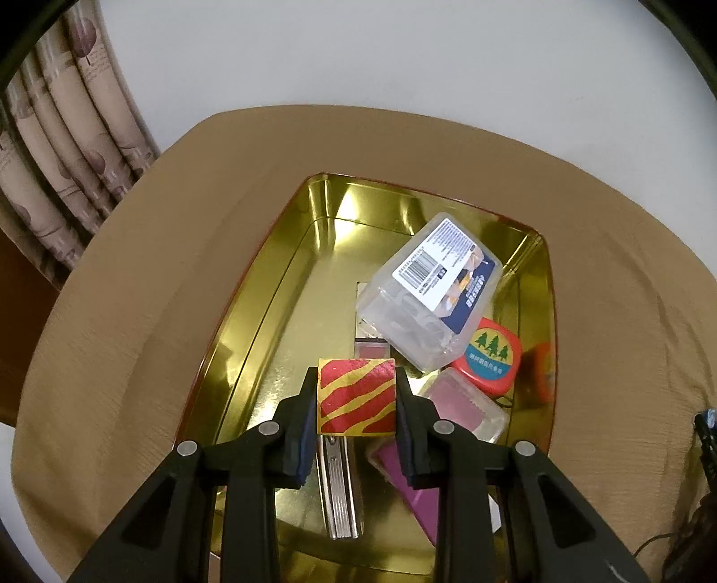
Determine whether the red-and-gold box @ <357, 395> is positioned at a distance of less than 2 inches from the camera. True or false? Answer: False.
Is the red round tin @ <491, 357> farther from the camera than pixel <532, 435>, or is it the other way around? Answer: The red round tin @ <491, 357>.
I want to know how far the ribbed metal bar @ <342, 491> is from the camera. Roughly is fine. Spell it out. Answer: Four inches.
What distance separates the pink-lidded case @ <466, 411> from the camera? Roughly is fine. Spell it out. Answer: Five inches.
